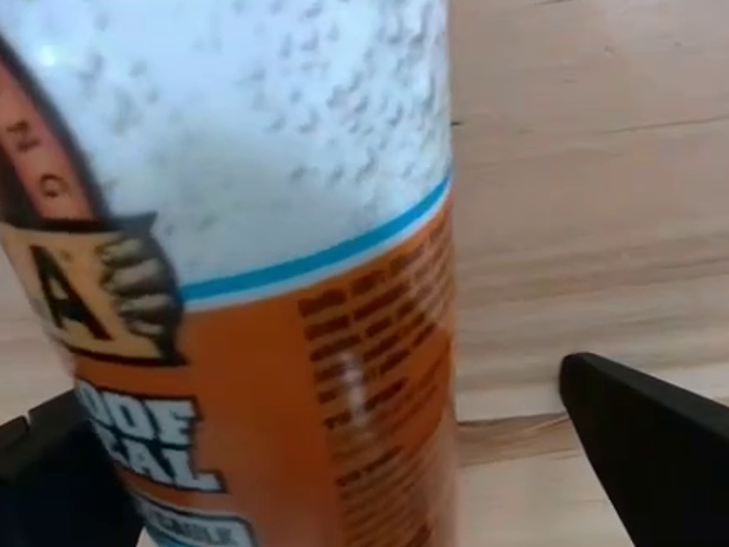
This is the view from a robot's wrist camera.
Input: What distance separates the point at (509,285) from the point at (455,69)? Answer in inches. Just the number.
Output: 1.4
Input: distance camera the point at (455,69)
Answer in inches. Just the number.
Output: 2.8
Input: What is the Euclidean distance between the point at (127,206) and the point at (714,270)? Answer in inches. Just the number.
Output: 3.4
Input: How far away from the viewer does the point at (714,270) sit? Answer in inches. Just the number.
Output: 3.5
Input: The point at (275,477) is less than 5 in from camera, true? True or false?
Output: True
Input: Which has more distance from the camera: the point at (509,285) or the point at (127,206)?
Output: point at (509,285)
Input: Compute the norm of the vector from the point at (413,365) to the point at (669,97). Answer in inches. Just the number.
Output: 2.0
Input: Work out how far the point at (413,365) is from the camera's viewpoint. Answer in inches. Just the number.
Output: 2.6
